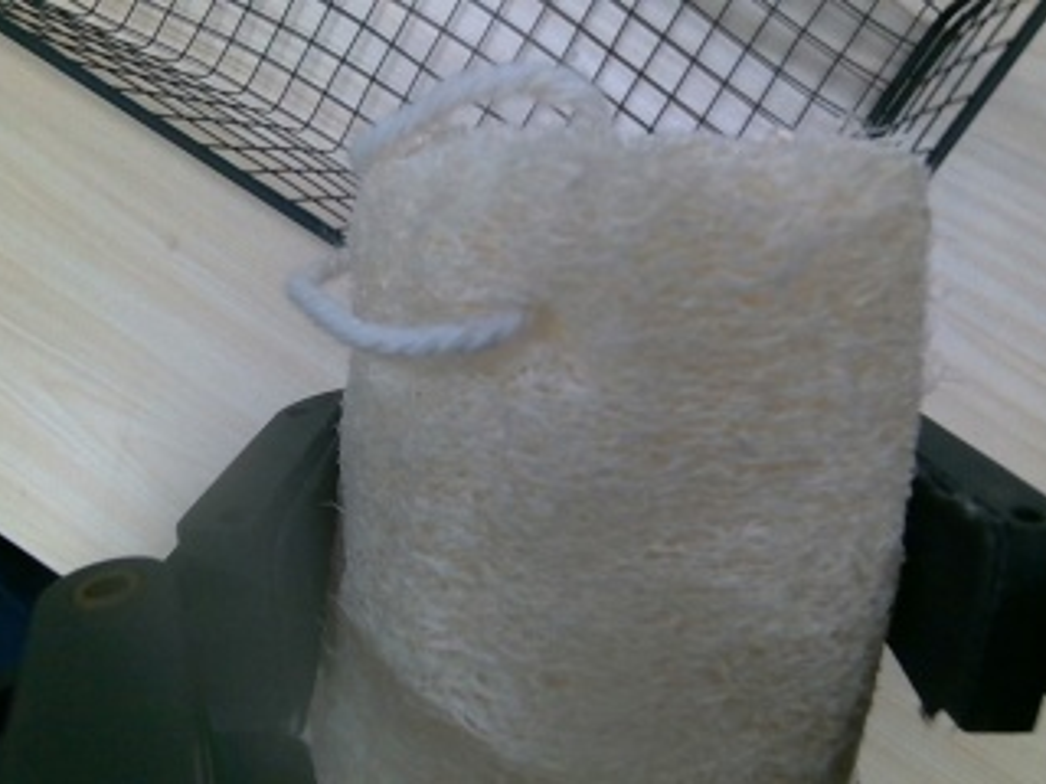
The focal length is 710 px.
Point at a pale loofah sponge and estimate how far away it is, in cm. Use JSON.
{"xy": [625, 478], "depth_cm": 6.1}
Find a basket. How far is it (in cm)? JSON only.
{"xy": [259, 76], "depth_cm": 25.1}
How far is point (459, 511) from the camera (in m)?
0.065
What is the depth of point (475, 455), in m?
0.063
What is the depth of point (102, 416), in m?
0.283
